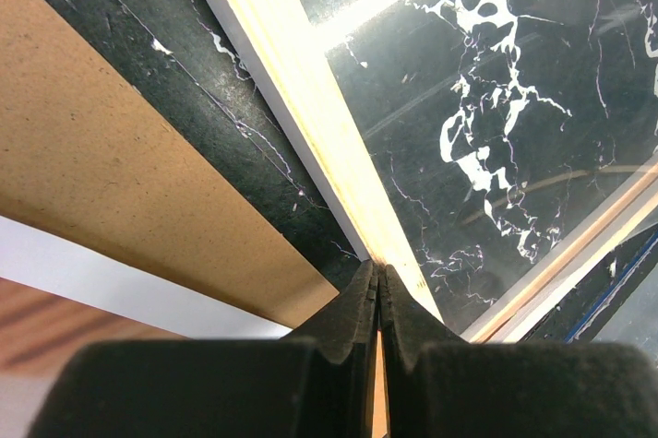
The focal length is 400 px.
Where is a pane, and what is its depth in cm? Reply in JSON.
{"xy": [520, 94], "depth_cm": 17.9}
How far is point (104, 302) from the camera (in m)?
0.112
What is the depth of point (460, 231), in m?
0.198
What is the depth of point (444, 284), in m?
0.210
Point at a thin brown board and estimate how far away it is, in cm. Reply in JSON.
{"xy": [110, 183], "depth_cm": 10.1}
